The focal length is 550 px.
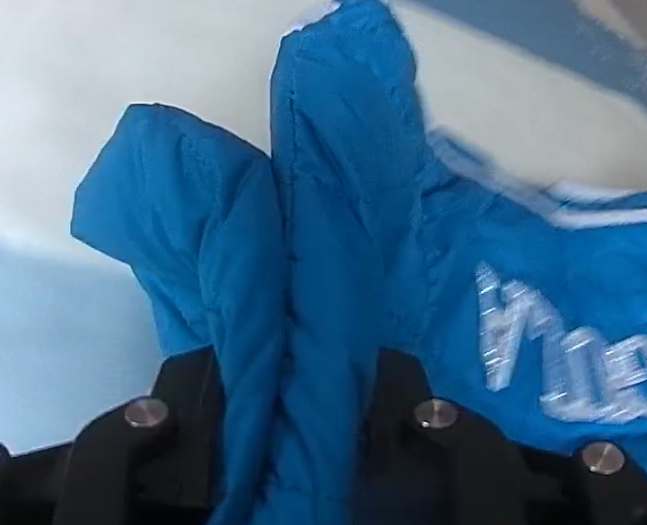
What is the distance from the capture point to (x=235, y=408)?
88 mm

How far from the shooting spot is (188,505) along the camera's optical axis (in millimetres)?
71

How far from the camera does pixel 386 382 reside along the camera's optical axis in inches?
3.78

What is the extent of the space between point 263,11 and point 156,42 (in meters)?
0.100

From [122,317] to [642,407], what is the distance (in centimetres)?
25.6

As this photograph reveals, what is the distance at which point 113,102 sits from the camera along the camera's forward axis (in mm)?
278

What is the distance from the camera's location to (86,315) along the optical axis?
211 millimetres

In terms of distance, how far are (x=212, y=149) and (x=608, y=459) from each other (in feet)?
0.329

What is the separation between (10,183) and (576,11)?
0.829 metres

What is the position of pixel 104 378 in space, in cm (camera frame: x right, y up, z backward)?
(-8.4, -4.8, -20.1)

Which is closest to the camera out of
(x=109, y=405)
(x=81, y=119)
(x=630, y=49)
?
(x=109, y=405)

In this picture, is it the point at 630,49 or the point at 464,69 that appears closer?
the point at 464,69

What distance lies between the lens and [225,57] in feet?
1.087

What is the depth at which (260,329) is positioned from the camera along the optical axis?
0.097 metres

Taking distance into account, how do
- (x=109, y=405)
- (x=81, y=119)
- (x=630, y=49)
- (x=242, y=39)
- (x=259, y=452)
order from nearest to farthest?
(x=259, y=452)
(x=109, y=405)
(x=81, y=119)
(x=242, y=39)
(x=630, y=49)

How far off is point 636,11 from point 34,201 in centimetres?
187.8

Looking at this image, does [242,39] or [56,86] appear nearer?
[56,86]

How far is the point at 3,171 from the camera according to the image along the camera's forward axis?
0.228 m

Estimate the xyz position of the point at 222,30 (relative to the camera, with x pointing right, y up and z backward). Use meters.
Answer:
(-0.068, 0.156, -0.346)

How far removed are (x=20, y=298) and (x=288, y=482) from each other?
0.551ft

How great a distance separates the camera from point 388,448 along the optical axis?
0.282ft

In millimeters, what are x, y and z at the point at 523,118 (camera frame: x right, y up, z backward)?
(173, 118, -440)

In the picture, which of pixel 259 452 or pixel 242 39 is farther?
pixel 242 39
